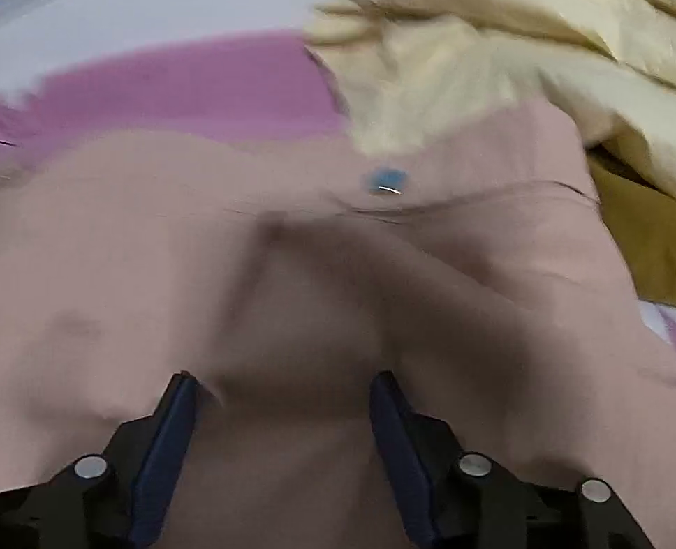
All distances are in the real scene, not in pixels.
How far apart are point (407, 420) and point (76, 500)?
6.8cm

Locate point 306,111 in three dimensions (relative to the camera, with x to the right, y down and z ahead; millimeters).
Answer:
(-18, -104, 261)

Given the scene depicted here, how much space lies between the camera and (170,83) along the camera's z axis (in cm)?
27.1

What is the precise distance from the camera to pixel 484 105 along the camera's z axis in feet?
0.440

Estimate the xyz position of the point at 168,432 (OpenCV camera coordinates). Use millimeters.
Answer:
(-36, 34, 84)

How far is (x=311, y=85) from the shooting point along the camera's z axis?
25.2cm

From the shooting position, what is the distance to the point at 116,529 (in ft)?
0.185

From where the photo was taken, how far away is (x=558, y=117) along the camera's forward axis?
0.372ft

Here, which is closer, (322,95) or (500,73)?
(500,73)

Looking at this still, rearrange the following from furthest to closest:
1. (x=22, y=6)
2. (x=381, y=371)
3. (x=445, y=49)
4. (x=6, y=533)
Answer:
(x=22, y=6) > (x=445, y=49) > (x=381, y=371) > (x=6, y=533)

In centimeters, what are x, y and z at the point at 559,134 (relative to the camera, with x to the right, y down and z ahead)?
(6.6, -4.1, 11.1)

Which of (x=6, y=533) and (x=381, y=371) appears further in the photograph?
(x=381, y=371)

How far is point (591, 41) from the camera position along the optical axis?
0.112 meters

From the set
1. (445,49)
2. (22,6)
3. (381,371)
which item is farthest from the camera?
(22,6)

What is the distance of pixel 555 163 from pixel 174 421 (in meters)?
0.118

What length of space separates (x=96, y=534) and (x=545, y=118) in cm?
15.0

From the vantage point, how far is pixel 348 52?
0.663ft

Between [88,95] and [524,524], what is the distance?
378 millimetres

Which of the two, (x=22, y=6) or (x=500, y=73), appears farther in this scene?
(x=22, y=6)

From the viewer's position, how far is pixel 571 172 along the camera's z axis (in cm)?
10.6

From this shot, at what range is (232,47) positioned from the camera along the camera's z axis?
0.254m

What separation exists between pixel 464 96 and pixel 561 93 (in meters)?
0.036

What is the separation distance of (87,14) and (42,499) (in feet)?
1.091
